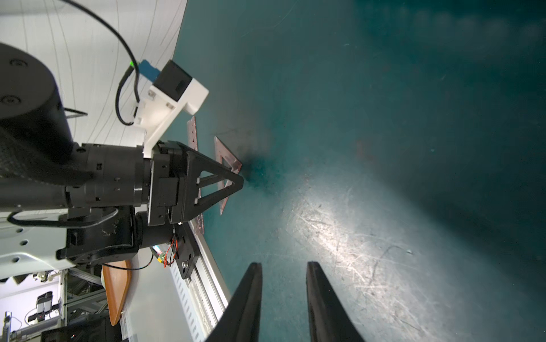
Relative to the camera, pixel (x=70, y=253) sits at a depth of 0.25m.
The range from the camera to pixel (x=390, y=272) is 0.15m.
The camera sees pixel (x=119, y=157) at a depth of 0.17m.
Pixel (x=364, y=80) is at a depth of 0.18m.
Measured from the camera, the closer of pixel (x=318, y=28) and pixel (x=494, y=150) is pixel (x=494, y=150).
Measured from the camera, pixel (x=418, y=235) is 0.14m away.
The Euclidean distance from pixel (x=390, y=272) to pixel (x=494, y=150) measures 0.10m.
